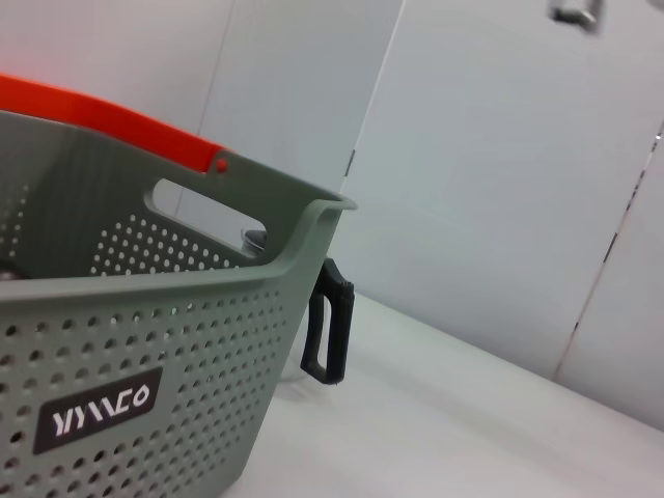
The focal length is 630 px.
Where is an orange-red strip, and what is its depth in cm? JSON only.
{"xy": [26, 98], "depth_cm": 43.9}
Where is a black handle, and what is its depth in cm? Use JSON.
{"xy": [333, 287], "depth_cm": 53.9}
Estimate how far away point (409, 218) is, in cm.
95.9
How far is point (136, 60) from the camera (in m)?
0.531
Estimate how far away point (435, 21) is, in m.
0.926
